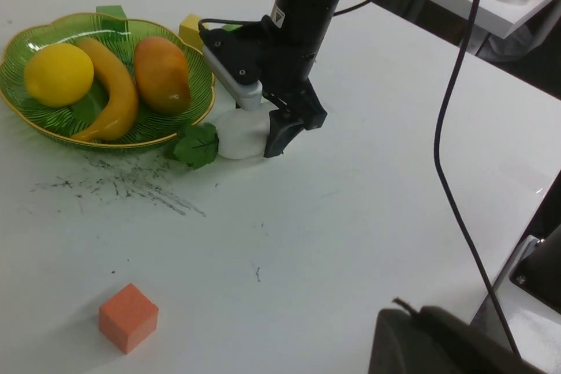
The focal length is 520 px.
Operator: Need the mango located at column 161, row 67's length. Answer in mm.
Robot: I make the mango located at column 161, row 67 about 93 millimeters.
